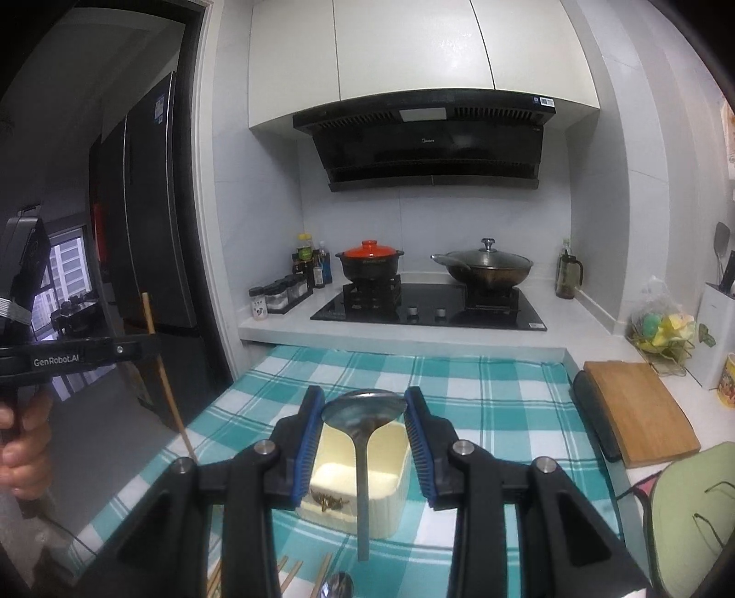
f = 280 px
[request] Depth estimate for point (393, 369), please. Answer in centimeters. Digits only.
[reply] 70.4
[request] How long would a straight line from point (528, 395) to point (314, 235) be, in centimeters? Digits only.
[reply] 114.2
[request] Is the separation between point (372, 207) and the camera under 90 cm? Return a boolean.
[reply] False
